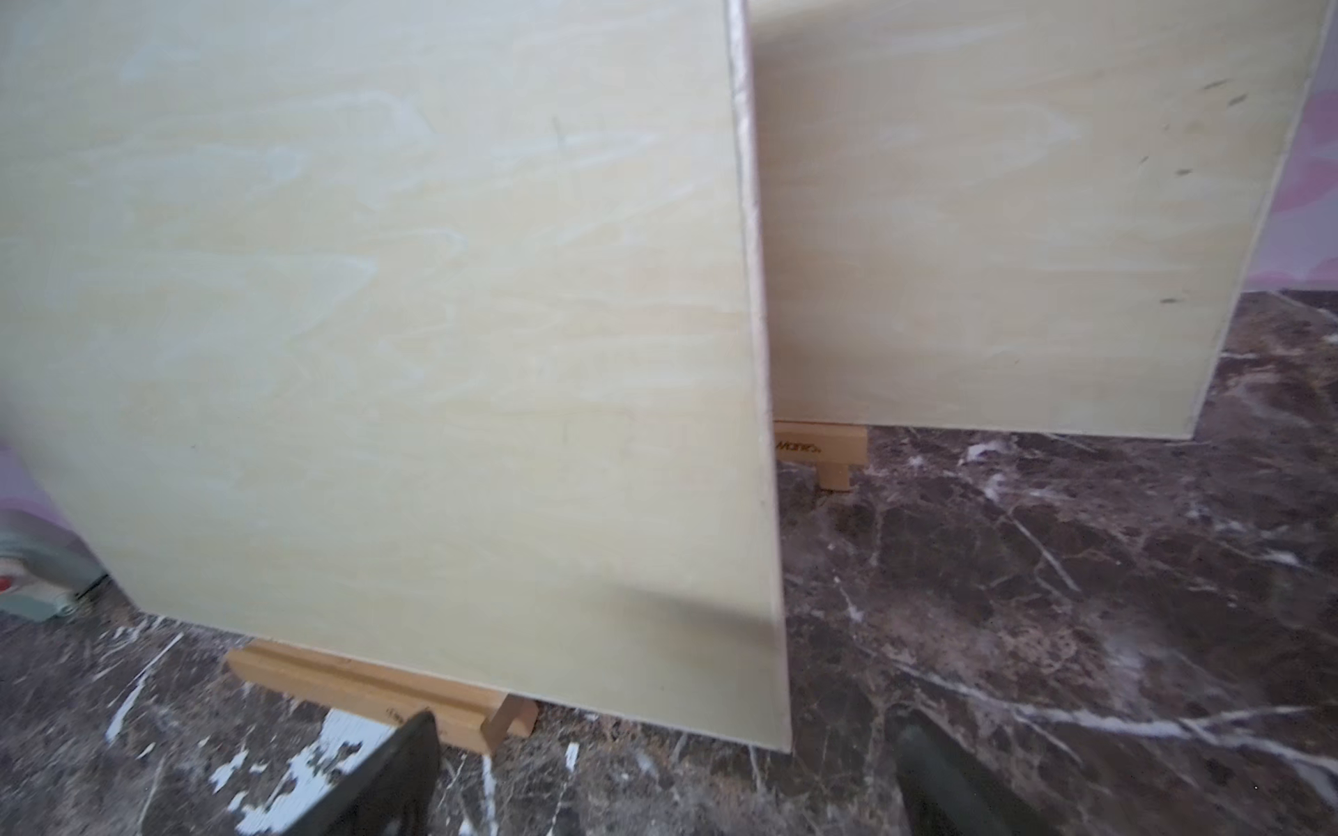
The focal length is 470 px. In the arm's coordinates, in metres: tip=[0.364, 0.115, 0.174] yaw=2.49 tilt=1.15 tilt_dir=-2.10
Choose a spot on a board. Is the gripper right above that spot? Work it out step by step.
Board: pixel (387, 410)
Where the gripper would land: (770, 767)
Gap right in the image ~ -0.109 m
Gap up in the image ~ 0.089 m
Image right, in the arm's axes = (cos(yaw), sin(yaw)) = (cos(2.49), sin(2.49)) = (-0.795, 0.606)
Image up, in the arm's axes = (-sin(yaw), cos(yaw)) = (-0.606, -0.795)
Move = gap right * image right + gap up * image up = -0.109 * (-0.795, 0.606) + 0.089 * (-0.606, -0.795) = (0.033, -0.137) m
Target = tip + move = (0.364, 0.115) + (0.033, -0.137) = (0.397, -0.022) m
Length of the move = sqrt(0.033**2 + (-0.137)**2) = 0.141 m
Lined up (within 0.02 m)? 0.141 >= 0.02, so no
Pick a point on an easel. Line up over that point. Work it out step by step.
Easel: pixel (378, 692)
Where the gripper would land: (770, 767)
Gap right in the image ~ -0.190 m
Gap up in the image ~ 0.028 m
Image right, in the arm's axes = (cos(yaw), sin(yaw)) = (cos(2.49), sin(2.49)) = (-0.795, 0.606)
Image up, in the arm's axes = (-sin(yaw), cos(yaw)) = (-0.606, -0.795)
Move = gap right * image right + gap up * image up = -0.190 * (-0.795, 0.606) + 0.028 * (-0.606, -0.795) = (0.134, -0.137) m
Target = tip + move = (0.364, 0.115) + (0.134, -0.137) = (0.498, -0.022) m
Length of the move = sqrt(0.134**2 + (-0.137)**2) = 0.192 m
Lined up before moving (within 0.02 m)? 0.192 >= 0.02, so no
